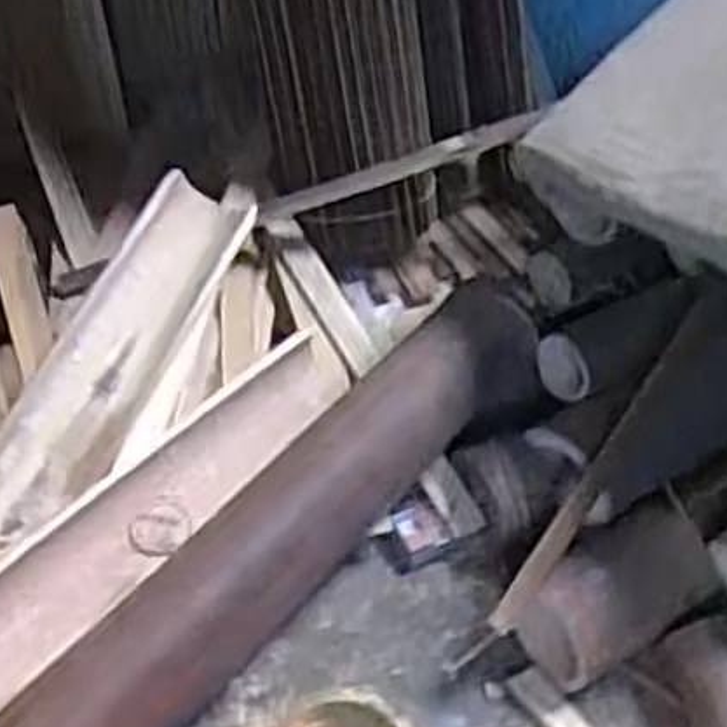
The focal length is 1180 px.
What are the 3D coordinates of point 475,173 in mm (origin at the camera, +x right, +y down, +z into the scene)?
(85, -145, 897)

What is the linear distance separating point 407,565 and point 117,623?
8.56 inches

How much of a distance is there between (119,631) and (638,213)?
364 millimetres

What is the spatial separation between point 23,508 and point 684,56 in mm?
470

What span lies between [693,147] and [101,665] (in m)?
0.418

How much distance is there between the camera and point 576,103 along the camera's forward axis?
727 millimetres

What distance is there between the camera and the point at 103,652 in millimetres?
605

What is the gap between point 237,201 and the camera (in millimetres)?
836

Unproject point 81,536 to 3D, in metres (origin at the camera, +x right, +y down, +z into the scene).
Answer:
(-0.166, 0.101, 0.694)

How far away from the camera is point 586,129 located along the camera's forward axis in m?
0.690

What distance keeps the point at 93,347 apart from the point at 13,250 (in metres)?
0.105

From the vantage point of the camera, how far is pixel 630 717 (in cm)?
68.9

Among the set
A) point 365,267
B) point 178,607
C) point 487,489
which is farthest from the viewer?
point 365,267

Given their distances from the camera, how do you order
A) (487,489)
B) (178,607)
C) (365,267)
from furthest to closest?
(365,267), (487,489), (178,607)

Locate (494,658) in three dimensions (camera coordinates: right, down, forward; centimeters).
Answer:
(8.1, 18.3, 73.2)

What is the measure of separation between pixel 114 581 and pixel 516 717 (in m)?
0.252

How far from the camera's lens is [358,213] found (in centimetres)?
85.6

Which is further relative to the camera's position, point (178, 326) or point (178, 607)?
point (178, 326)

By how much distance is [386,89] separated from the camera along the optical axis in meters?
1.195

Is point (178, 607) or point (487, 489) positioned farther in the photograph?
point (487, 489)

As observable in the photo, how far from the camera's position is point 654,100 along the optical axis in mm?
671

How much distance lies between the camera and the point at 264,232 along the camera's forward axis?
84.3 cm
